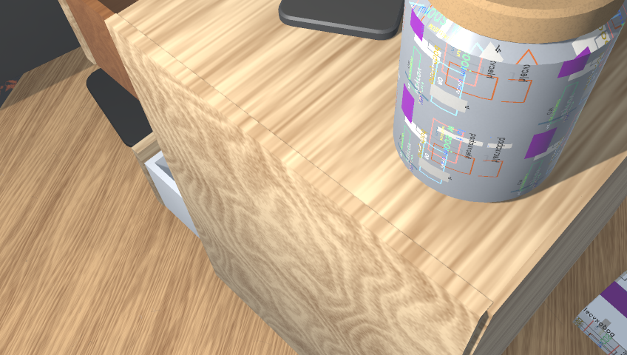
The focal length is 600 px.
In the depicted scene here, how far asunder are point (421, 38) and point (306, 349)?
16.76 inches

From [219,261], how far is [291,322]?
115 mm

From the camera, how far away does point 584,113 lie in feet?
1.052

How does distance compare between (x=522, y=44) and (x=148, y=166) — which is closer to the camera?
(x=522, y=44)

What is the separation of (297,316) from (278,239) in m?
0.136

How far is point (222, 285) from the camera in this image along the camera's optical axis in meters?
0.690

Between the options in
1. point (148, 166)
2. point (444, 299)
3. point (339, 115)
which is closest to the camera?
point (444, 299)

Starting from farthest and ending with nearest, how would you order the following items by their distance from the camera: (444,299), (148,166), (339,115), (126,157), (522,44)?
(126,157)
(148,166)
(339,115)
(444,299)
(522,44)

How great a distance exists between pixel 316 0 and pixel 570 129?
17.9cm

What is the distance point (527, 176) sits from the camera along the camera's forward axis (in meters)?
0.273

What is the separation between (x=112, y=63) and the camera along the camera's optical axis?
19.61 inches

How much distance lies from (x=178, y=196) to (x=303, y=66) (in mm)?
339

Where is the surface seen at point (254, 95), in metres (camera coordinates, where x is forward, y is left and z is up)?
(0.340, 0.033, 0.046)

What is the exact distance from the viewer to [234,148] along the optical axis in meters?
0.357

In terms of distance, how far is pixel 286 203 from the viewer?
1.152 feet

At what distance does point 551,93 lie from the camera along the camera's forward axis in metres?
0.224

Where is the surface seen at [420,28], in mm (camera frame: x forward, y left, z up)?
(228, -41, 57)

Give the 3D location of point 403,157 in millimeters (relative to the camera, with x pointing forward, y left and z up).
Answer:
(299, -45, 10)

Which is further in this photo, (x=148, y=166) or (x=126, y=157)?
(x=126, y=157)

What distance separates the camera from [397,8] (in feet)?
1.189

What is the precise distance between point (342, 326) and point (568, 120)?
24.5 centimetres

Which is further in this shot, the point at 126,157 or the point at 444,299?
the point at 126,157

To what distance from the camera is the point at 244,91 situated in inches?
13.48
